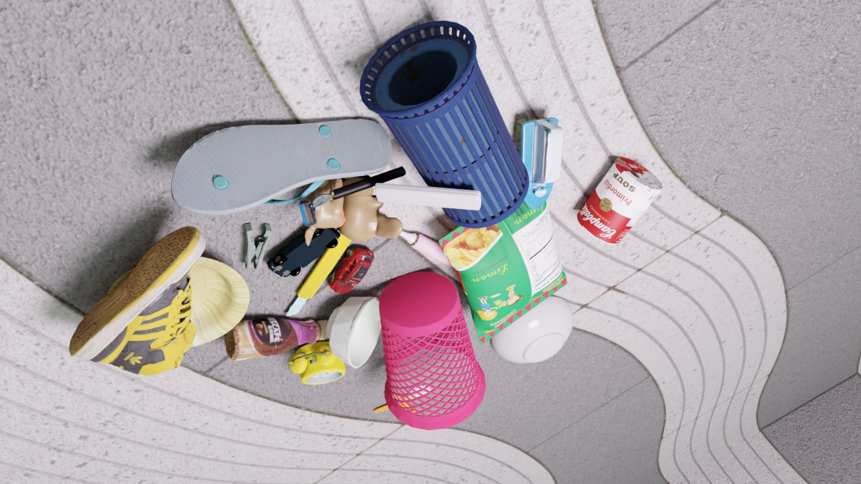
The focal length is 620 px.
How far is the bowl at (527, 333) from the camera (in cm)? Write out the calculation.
Edges: (500, 356), (570, 307)
True span across the view ≈ 17.1 cm
Apparent span = √((570 - 500)² + (356 - 307)²) = 85 px
Depth = focal length × true span / apparent span = 620 × 17.1 / 85 = 124.7 cm
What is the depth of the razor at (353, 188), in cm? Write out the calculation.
Edges: (300, 214), (406, 172)
True span across the view ≈ 14.1 cm
Apparent span = √((406 - 300)² + (214 - 172)²) = 114 px
Depth = focal length × true span / apparent span = 620 × 14.1 / 114 = 76.7 cm
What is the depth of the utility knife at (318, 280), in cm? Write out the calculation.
Edges: (345, 236), (289, 316)
True span across the view ≈ 14.9 cm
Apparent span = √((345 - 289)² + (316 - 236)²) = 98 px
Depth = focal length × true span / apparent span = 620 × 14.9 / 98 = 94.3 cm
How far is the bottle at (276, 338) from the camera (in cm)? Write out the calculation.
Edges: (225, 342), (326, 327)
True span across the view ≈ 16.2 cm
Apparent span = √((326 - 225)² + (342 - 327)²) = 102 px
Depth = focal length × true span / apparent span = 620 × 16.2 / 102 = 98.5 cm
